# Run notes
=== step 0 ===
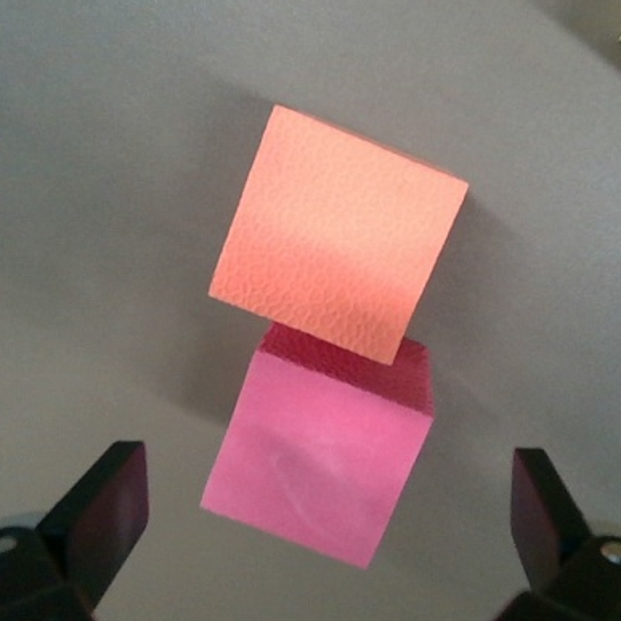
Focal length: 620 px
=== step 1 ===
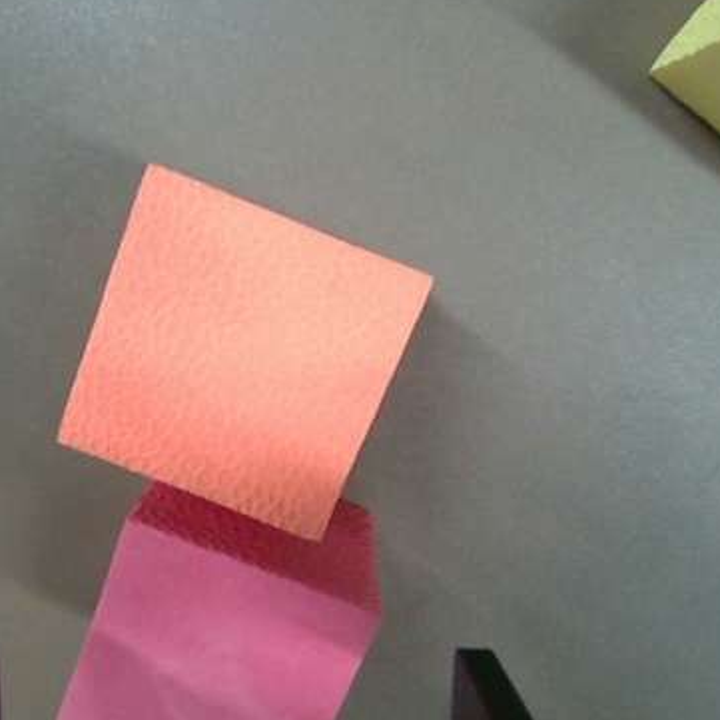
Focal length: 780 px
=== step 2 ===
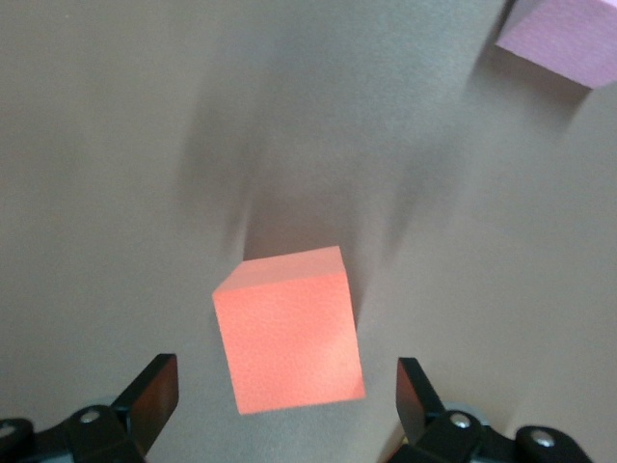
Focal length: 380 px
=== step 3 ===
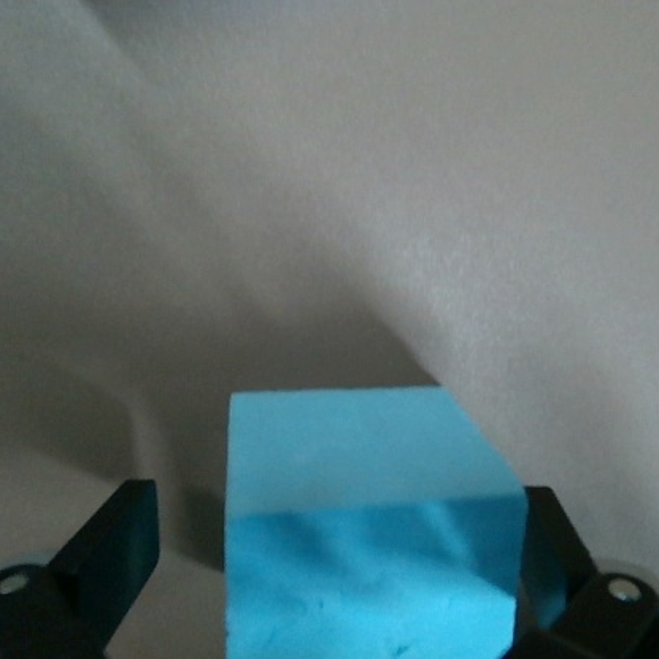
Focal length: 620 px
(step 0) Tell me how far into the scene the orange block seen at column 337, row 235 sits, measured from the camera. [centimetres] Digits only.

18.1

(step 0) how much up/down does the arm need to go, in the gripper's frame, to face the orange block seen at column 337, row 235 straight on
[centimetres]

6.3 up

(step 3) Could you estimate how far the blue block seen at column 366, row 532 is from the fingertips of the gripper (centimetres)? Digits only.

4.8

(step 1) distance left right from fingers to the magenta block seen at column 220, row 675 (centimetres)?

0.2 left

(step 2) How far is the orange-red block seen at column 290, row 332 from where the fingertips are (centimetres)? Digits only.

1.9

